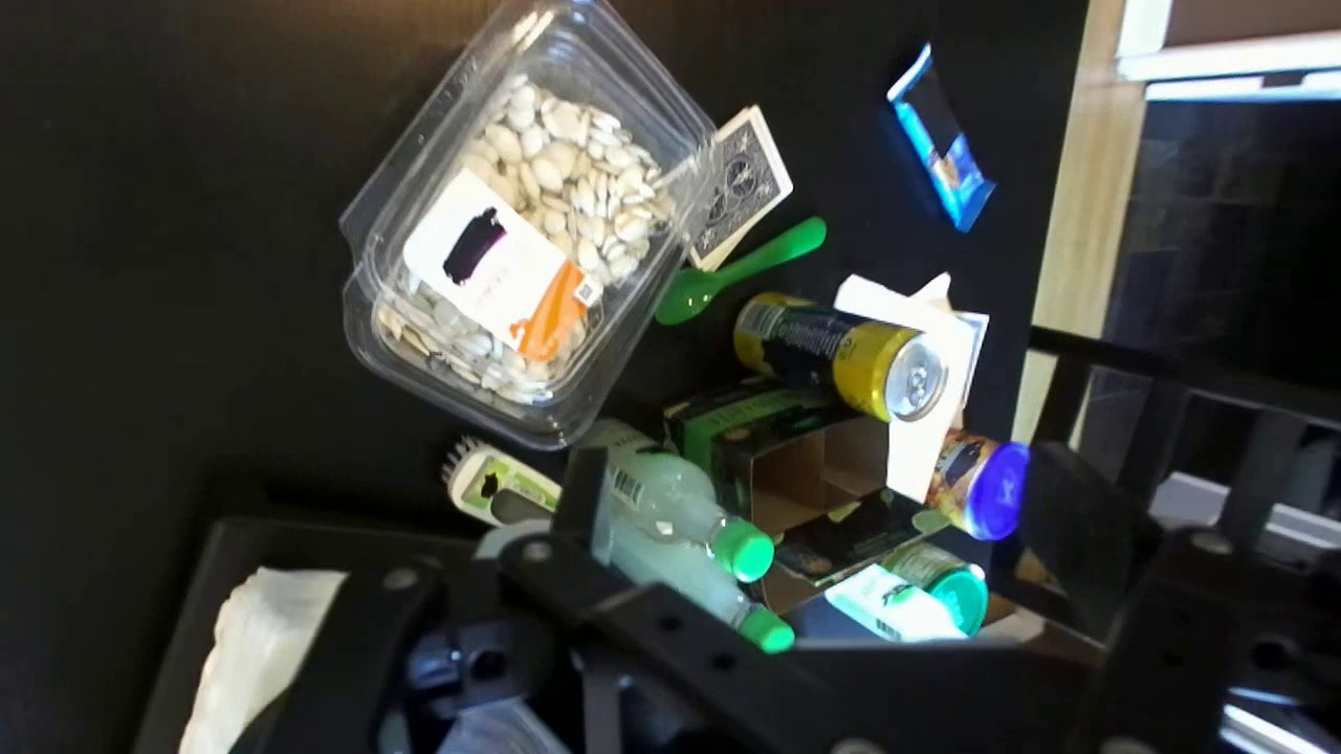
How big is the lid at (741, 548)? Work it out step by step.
True size ≈ 3.1 cm
Opposite edges: (720, 531), (767, 570)
Apparent size = √((767 - 720)² + (570 - 531)²) = 61 px
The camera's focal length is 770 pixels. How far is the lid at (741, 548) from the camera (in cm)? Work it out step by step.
Distance = focal length · true size / apparent size = 770 · 3.1 / 61 = 39.1 cm
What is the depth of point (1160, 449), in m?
1.134
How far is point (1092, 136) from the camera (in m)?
2.284
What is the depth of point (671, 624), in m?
0.091
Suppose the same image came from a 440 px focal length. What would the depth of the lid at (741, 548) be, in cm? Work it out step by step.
Distance = focal length · true size / apparent size = 440 · 3.1 / 61 = 22.4 cm
